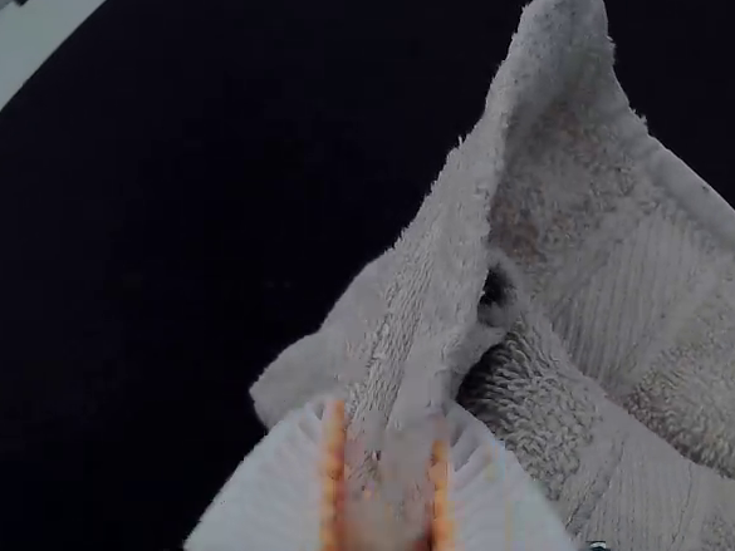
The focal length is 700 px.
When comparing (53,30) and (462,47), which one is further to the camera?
(53,30)

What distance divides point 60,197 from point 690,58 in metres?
0.305

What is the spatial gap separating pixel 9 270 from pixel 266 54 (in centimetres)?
17.5

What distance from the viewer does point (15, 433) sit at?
0.263m

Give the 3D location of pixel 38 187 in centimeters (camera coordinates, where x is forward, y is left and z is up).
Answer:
(34.2, 18.3, 5.0)

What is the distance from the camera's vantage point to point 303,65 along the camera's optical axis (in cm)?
30.1

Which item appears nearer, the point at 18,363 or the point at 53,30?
the point at 18,363

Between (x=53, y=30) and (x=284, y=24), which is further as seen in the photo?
(x=53, y=30)

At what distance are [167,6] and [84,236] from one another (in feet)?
0.536

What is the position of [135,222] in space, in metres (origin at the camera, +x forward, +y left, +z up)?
(0.295, 0.104, 0.024)

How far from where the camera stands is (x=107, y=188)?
0.315 m

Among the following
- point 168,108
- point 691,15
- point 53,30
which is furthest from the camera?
point 53,30

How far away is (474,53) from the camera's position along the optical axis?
26.7cm

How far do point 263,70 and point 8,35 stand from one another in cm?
35.7

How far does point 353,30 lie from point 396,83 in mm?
48

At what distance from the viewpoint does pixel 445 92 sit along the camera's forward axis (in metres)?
0.261

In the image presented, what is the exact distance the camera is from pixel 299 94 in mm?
293

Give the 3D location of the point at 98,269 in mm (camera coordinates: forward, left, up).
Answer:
(289, 120, 3)

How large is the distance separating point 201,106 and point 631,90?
19.7 cm

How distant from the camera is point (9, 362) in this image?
287 mm

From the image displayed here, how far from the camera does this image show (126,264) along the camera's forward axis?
28.4 cm

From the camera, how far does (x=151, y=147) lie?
316 mm

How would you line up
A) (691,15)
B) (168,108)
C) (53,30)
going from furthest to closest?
(53,30) > (168,108) > (691,15)
